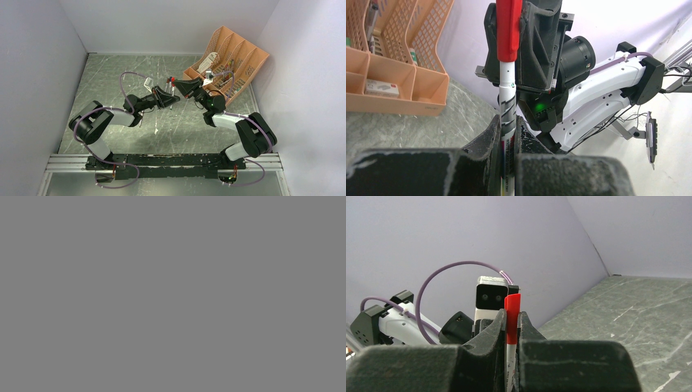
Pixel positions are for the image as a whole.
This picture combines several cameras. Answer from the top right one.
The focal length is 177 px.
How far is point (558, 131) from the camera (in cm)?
44.0
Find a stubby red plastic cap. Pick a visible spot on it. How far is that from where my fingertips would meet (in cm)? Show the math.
Where the fingertips would meet: pixel (511, 119), depth ≈ 14.9 cm
Stubby red plastic cap: pixel (509, 29), depth ≈ 8.6 cm
Ahead = object depth - fingertip depth = 8.6 - 14.9 = -6.3 cm
Right of the fingertips ≈ 0.2 cm
Down from the fingertips ≈ -5.2 cm
Straight-line distance = sqrt(ahead^2 + right^2 + down^2) = sqrt((-6.3)^2 + 0.2^2 + (-5.2)^2) = 8.2 cm
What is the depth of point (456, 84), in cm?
62.4
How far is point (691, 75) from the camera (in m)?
0.563
